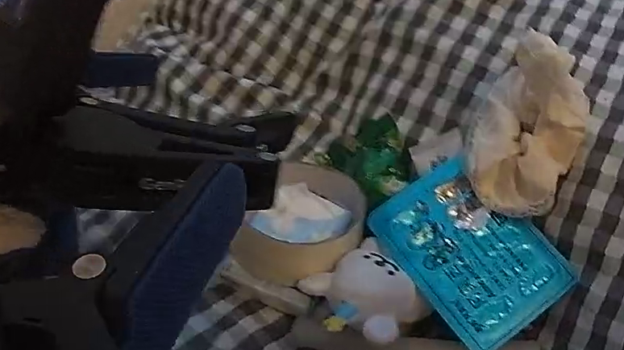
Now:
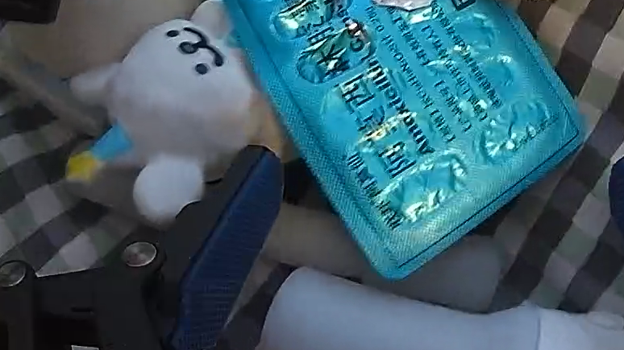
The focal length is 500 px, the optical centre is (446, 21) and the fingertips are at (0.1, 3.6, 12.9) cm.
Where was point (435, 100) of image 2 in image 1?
[493, 271]
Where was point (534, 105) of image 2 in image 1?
[546, 266]
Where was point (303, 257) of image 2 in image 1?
out of view
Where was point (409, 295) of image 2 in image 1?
out of view
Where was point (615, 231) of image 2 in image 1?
[600, 325]
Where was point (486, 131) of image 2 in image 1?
[521, 283]
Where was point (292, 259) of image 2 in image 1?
out of view
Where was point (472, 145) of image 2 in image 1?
[514, 290]
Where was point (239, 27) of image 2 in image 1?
[389, 248]
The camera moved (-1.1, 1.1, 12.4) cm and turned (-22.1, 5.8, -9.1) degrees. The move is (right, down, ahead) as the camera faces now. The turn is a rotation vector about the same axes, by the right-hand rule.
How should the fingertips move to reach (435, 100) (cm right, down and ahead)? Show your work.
Match in image 1: (493, 271)
Lens distortion: too large to triangulate
Depth by eye ≈ 11.4 cm
Right of the camera = (x - centre x) × depth / focal length = (435 - 446) × 11.4 / 500 = -0.3 cm
Down from the camera = (y - centre y) × depth / focal length = (100 - 21) × 11.4 / 500 = 1.8 cm
From the fingertips = (right, down, depth) - fingertips = (-0.3, 1.8, 11.4) - (0.1, 3.6, 12.9) = (-0.4, -1.8, -1.5) cm
Between the fingers? no
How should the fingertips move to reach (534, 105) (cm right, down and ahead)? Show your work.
Match in image 1: (546, 266)
Lens distortion: too large to triangulate
Depth by eye ≈ 12.0 cm
Right of the camera = (x - centre x) × depth / focal length = (534 - 446) × 12.0 / 500 = 2.1 cm
Down from the camera = (y - centre y) × depth / focal length = (105 - 21) × 12.0 / 500 = 2.0 cm
From the fingertips = (right, down, depth) - fingertips = (2.1, 2.0, 12.0) - (0.1, 3.6, 12.9) = (2.0, -1.6, -0.9) cm
Between the fingers? maybe
